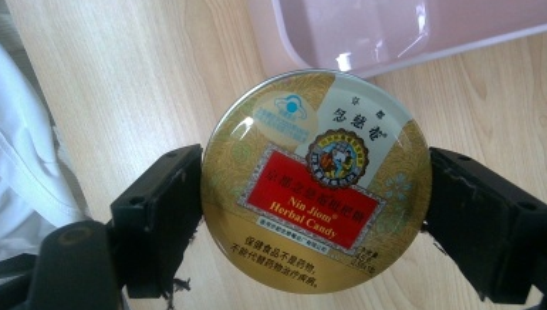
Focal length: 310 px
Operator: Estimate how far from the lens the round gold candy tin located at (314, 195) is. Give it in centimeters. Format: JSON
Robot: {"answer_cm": 8.5}
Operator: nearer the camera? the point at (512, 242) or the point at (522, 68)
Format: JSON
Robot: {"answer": "point at (512, 242)"}
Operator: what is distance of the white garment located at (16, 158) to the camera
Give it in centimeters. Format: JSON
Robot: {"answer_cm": 28.3}
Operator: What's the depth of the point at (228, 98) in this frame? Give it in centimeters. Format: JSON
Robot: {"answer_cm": 24.8}
